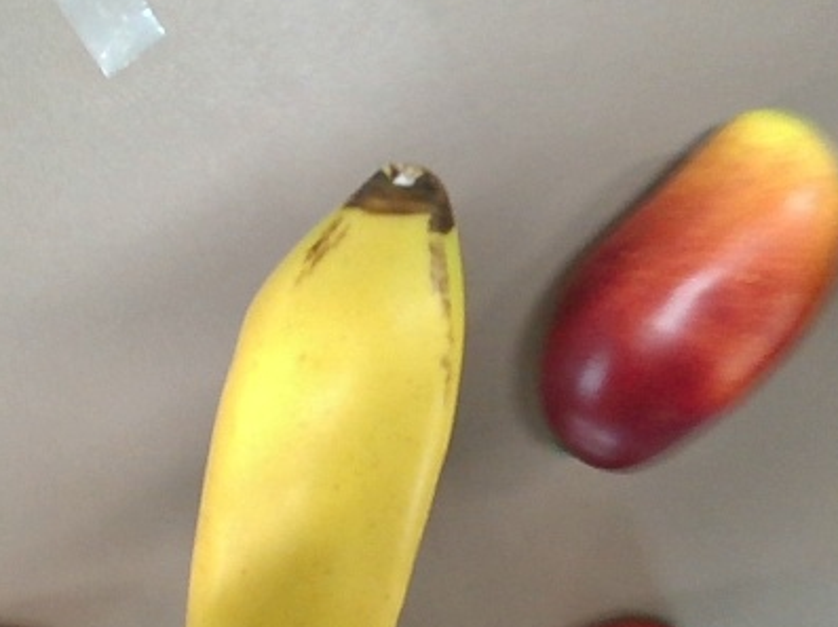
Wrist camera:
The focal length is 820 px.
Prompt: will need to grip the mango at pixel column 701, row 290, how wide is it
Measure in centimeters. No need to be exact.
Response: 6cm

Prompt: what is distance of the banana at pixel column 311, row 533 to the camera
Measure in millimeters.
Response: 122mm

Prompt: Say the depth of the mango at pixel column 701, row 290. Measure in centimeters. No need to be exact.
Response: 23cm

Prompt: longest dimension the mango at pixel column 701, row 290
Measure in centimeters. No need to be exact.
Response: 12cm

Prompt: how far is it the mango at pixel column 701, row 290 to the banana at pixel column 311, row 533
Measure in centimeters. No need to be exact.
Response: 16cm

